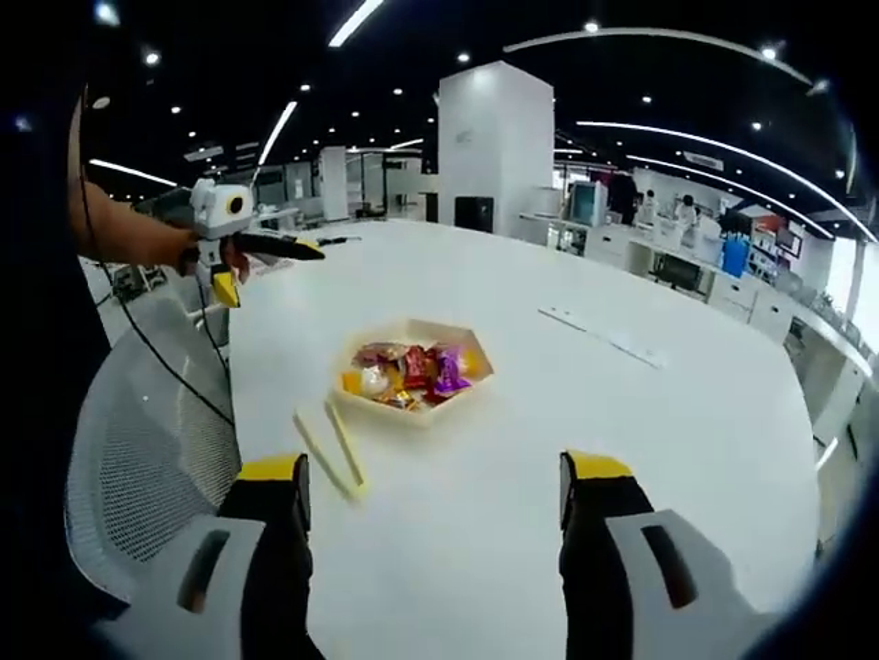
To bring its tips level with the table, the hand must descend fourteen centimetres.
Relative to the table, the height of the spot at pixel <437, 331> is two centimetres.
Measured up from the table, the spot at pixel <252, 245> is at nineteen centimetres.
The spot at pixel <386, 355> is four centimetres above the table.
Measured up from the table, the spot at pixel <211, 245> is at twenty-one centimetres.
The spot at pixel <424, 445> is zero centimetres above the table.
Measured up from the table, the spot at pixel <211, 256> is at twenty centimetres.
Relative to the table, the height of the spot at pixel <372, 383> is two centimetres.
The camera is twenty-five centimetres above the table.
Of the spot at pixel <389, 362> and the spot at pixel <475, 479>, the spot at pixel <475, 479> is lower.
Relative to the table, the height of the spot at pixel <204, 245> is twenty-one centimetres.
